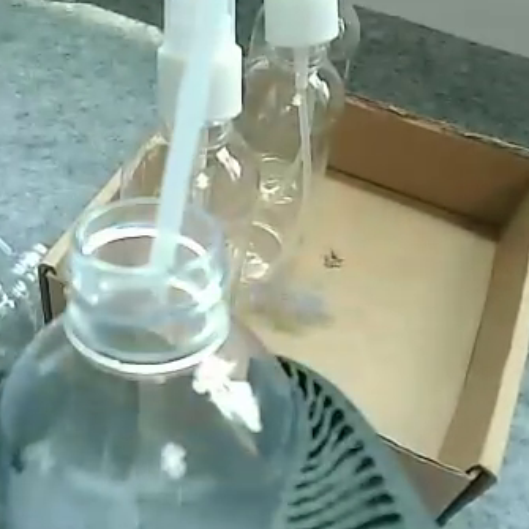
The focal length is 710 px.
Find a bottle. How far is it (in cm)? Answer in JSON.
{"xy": [146, 455], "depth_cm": 9.5}
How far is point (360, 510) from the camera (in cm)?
8.7
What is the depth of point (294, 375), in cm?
11.0
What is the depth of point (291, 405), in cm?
10.4
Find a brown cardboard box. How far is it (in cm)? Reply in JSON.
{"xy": [436, 213], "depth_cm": 32.4}
